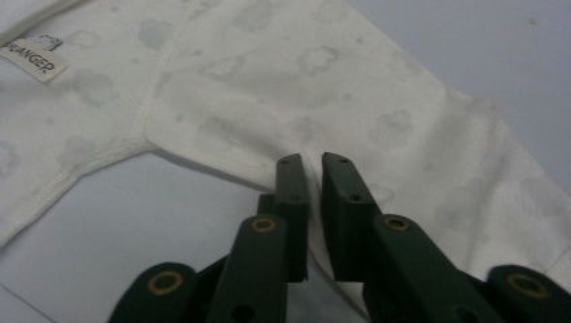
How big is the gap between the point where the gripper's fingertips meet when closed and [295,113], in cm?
2.8

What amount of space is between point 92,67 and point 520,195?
6.81 inches

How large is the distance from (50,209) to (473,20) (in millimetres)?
205

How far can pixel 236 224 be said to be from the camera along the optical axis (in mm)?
109

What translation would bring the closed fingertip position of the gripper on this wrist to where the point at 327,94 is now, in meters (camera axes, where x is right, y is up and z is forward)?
(0.010, 0.035, 0.015)

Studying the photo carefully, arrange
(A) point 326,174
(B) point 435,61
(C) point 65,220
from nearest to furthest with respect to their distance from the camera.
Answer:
1. (A) point 326,174
2. (C) point 65,220
3. (B) point 435,61

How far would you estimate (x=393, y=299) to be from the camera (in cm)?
5.8

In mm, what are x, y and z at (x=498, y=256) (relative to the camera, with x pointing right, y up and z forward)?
(64, -29, 87)

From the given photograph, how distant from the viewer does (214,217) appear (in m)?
0.110

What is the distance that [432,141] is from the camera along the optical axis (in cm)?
11.5

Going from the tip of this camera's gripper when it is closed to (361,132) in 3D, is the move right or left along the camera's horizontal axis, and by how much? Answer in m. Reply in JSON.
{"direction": "right", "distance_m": 0.018}

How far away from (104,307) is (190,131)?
71 mm

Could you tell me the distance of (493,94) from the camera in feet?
0.417

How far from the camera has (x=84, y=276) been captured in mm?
104

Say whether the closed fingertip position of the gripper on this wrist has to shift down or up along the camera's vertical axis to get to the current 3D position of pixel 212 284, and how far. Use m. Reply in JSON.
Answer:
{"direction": "down", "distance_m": 0.020}

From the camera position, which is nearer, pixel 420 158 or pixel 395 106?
pixel 420 158

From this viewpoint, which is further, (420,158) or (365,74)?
(365,74)

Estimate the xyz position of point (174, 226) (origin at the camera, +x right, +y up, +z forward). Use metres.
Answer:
(-0.041, -0.025, 0.109)

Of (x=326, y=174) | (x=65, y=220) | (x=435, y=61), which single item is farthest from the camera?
(x=435, y=61)

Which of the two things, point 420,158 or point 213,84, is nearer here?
point 420,158

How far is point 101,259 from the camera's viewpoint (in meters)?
0.106

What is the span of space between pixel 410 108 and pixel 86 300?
0.143m

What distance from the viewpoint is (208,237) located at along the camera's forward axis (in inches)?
4.24

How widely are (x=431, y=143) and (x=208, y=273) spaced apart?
0.095 metres

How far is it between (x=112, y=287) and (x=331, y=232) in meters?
0.081

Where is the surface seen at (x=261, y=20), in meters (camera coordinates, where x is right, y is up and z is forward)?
(-0.011, 0.068, 0.141)

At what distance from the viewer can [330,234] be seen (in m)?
0.082
